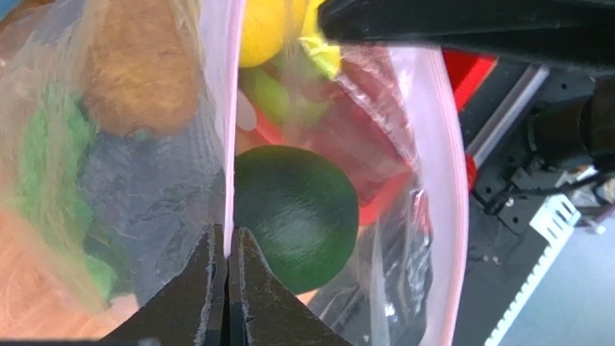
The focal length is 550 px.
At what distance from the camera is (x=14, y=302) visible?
370 millimetres

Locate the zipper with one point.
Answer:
(231, 49)

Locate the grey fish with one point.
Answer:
[139, 197]

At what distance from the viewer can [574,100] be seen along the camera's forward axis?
52.1cm

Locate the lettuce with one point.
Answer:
(49, 164)

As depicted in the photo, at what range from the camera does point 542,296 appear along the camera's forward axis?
1.832ft

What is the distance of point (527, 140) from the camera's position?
0.550m

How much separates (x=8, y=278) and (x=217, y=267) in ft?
1.078

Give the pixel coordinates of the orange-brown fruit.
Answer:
(142,50)

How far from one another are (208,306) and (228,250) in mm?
33

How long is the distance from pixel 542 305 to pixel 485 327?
6.9 centimetres

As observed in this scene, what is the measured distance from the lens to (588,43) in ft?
0.518

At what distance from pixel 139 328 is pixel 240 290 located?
0.023 meters

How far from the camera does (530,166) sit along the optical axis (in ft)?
1.808

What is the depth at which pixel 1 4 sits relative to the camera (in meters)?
0.319

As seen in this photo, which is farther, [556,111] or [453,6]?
[556,111]

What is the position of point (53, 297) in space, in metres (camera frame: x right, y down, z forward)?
(-0.185, 0.091, 0.381)

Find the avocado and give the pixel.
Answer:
(299, 216)

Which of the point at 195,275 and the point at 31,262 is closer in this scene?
the point at 195,275

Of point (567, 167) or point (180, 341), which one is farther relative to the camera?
point (567, 167)

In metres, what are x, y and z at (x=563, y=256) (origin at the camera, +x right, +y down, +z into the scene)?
(0.245, 0.081, 0.573)

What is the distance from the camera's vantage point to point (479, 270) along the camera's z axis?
528 millimetres
